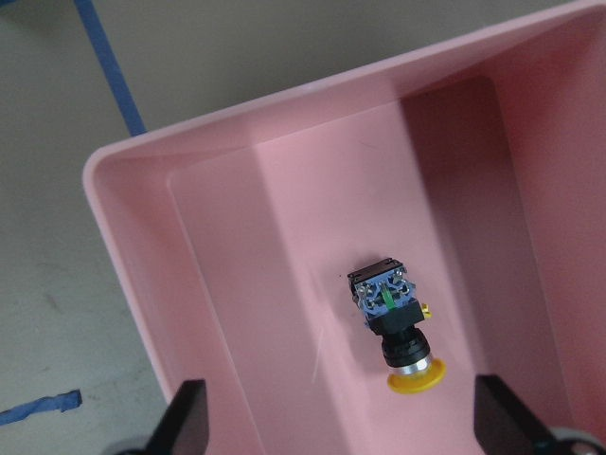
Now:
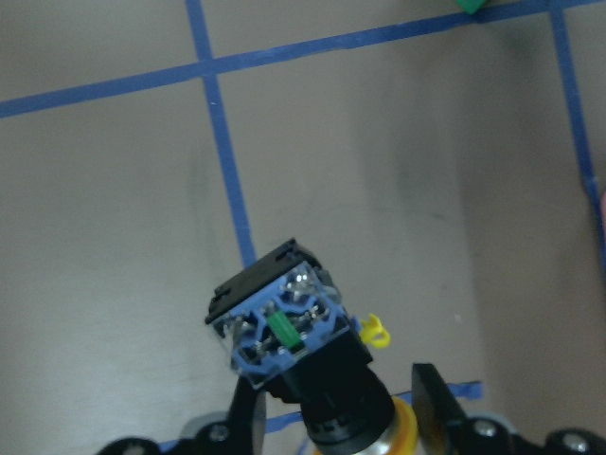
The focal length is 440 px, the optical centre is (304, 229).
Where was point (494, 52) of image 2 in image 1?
[8, 42]
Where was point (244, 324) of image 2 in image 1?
moved
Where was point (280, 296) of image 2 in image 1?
moved
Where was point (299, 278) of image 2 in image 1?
moved
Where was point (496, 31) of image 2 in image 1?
[4, 18]
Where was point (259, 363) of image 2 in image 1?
moved
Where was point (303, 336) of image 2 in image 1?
moved
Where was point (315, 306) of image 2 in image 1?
moved
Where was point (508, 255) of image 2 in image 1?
[79, 259]
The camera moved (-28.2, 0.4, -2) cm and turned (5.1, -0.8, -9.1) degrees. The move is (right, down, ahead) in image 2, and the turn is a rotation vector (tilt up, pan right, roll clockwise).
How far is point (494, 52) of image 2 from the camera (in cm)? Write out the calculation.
Match in image 1: (8, 42)
Lens distortion: small
Without the rotation = (8, 42) rotated by (-5.1, 0.8, 9.1) degrees = (56, 47)
Shift in x = 56 - 494 = -438 px
Pixels from centre = 56 - 304 = -248 px
Depth = (focal length * move right - pixels from centre * move ahead) / shift = (440 * (-28.2) - (-248) * (-2)) / (-438) = (-12408 - 496) / (-438) = -12904 / (-438) = 29.5 cm
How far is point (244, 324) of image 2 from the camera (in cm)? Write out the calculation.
Match in image 1: it moved, so can't triangulate
Depth by eye: about 12.2 cm
